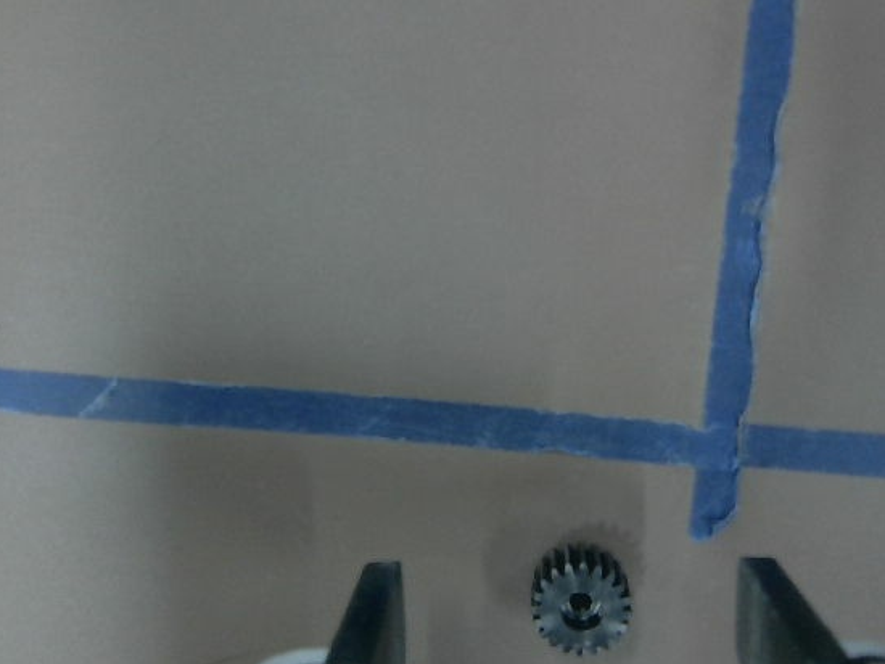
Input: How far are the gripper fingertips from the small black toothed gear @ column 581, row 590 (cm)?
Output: 0.7 centimeters
